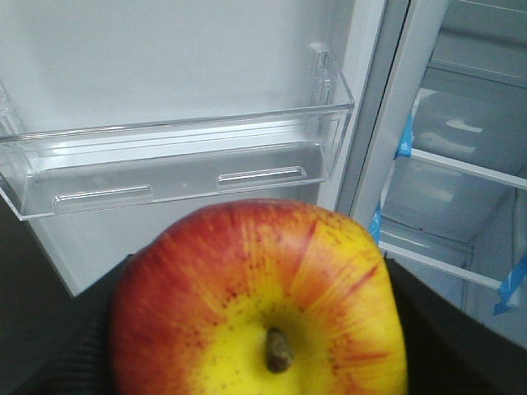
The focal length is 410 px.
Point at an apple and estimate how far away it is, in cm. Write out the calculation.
Position in the image: (262, 296)
Opposite edges: (114, 297), (392, 297)
Span in pixels = 392 - 114 = 278 px
Real span ≈ 6.1 cm
Depth = focal length × real span / span in pixels = 410 × 6.1 / 278 = 9.0 cm
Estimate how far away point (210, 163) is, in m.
0.389
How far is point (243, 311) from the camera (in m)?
0.085
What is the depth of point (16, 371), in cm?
6.3
